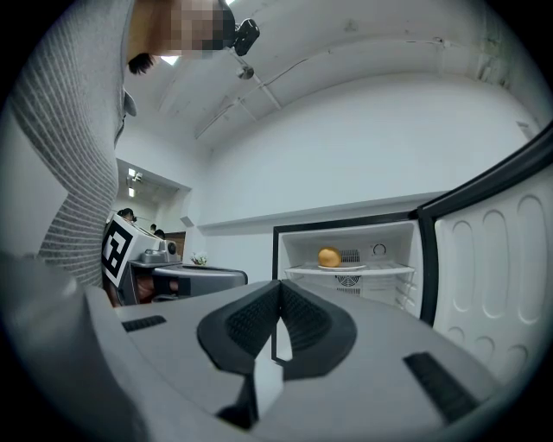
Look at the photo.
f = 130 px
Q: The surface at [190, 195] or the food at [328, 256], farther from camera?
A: the surface at [190, 195]
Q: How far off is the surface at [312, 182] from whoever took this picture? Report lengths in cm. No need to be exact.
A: ~110 centimeters
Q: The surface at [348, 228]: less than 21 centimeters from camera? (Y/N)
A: N
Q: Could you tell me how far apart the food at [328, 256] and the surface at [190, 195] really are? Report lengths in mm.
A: ~2604 millimeters
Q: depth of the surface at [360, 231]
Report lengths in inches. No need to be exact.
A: ~12 inches
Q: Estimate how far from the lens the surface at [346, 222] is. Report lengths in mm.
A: ~310 millimeters
